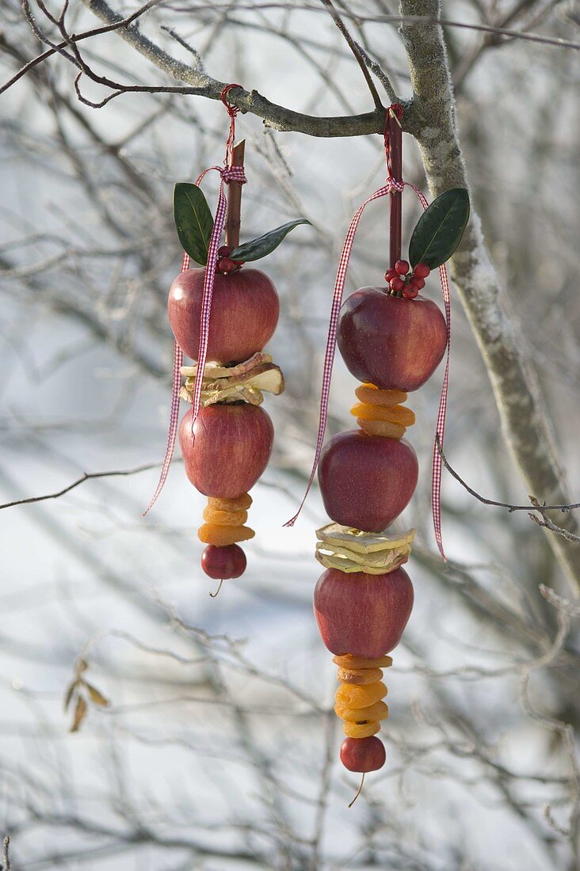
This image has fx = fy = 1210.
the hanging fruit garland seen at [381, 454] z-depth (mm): 813
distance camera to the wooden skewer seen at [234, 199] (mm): 831
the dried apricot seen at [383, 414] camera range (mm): 822
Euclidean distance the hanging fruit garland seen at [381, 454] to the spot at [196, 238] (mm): 193
